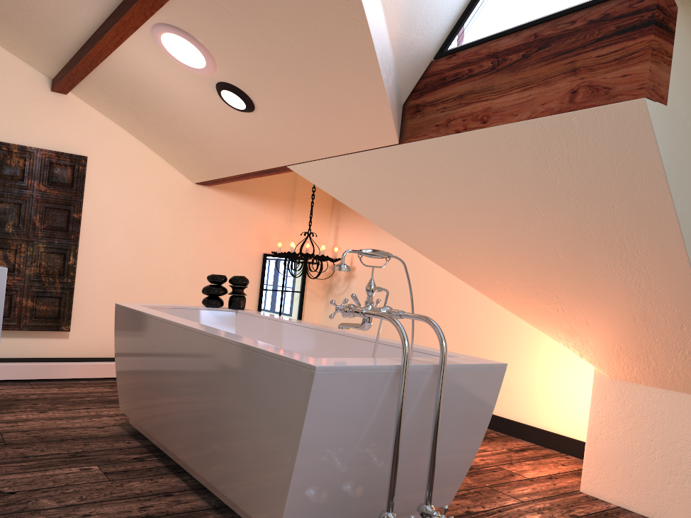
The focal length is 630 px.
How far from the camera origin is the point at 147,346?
9.66 ft

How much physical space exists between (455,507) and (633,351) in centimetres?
100

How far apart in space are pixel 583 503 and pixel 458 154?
5.39 ft

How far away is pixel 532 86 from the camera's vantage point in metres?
2.39

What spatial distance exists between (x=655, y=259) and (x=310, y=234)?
3.36 m

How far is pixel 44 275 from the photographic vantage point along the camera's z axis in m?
4.44

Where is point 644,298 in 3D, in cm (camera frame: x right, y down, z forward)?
(116, 15, 243)

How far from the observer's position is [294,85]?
3026mm

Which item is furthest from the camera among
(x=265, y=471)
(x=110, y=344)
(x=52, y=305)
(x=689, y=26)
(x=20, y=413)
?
(x=110, y=344)

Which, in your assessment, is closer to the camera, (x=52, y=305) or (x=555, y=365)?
(x=555, y=365)

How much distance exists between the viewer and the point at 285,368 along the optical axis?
1.88 metres

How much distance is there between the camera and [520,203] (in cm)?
263

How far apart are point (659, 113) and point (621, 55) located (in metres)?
0.23

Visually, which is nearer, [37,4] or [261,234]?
[37,4]

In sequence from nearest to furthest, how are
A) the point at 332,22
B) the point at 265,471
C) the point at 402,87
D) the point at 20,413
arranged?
the point at 265,471
the point at 332,22
the point at 402,87
the point at 20,413

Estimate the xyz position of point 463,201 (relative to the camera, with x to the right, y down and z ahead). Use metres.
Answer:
(0.54, -0.26, 2.88)

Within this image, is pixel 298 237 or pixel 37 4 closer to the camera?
pixel 37 4

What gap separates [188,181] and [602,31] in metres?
3.63

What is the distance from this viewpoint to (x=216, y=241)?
206 inches

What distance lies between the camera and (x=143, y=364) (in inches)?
118

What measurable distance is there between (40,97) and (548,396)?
13.0ft

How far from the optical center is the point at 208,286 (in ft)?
12.2

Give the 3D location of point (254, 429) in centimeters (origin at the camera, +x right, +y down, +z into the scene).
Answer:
(-30, 55, 202)
